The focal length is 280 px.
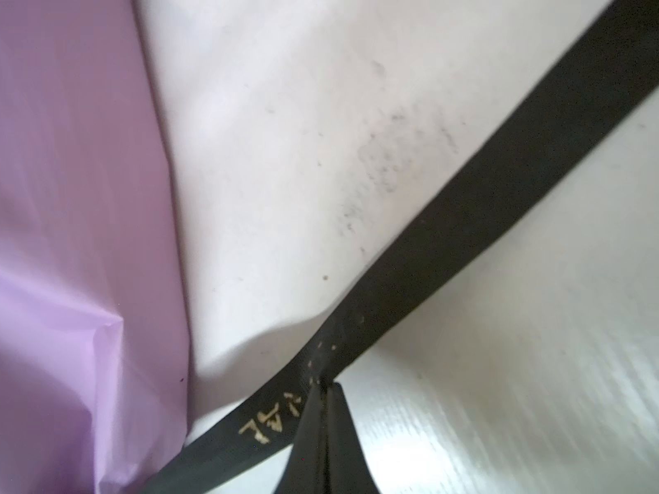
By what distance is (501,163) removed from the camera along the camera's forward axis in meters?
0.091

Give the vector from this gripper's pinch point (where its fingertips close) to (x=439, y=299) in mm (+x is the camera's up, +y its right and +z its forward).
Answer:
(31, 42, 6)

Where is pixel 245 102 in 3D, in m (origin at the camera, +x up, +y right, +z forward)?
(0.071, -0.043, 0.142)

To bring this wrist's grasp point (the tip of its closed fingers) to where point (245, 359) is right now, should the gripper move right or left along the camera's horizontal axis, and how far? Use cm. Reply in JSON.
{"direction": "left", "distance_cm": 4.2}

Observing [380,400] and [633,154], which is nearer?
[633,154]

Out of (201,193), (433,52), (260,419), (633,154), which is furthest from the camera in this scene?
(201,193)

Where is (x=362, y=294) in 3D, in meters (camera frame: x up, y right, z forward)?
(-0.018, 0.014, 0.114)

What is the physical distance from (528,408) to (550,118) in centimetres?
8.5

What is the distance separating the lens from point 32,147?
0.350 feet

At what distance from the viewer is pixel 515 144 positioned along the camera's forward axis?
0.089 m

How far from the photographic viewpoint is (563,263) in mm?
84

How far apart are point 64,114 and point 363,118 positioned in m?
0.133

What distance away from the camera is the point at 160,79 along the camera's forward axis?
17.7cm

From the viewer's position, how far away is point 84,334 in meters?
0.128

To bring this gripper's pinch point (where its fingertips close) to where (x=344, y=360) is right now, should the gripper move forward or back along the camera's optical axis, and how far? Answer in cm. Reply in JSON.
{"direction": "forward", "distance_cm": 2.3}

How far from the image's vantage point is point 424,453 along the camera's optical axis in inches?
4.13

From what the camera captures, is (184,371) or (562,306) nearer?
(562,306)

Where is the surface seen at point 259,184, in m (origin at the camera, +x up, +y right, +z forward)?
(0.030, -0.035, 0.138)

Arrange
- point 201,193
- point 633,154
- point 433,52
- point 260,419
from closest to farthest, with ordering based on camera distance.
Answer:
point 633,154
point 433,52
point 260,419
point 201,193

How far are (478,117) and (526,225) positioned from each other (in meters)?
0.037

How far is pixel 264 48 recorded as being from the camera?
136mm

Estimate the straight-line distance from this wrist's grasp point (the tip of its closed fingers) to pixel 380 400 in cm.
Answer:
3.0

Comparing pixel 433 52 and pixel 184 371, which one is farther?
pixel 184 371

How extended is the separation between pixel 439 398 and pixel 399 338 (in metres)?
0.023

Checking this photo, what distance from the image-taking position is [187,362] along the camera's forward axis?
16.2 cm

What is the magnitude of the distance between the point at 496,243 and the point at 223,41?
0.165m

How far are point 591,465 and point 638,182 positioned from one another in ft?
0.254
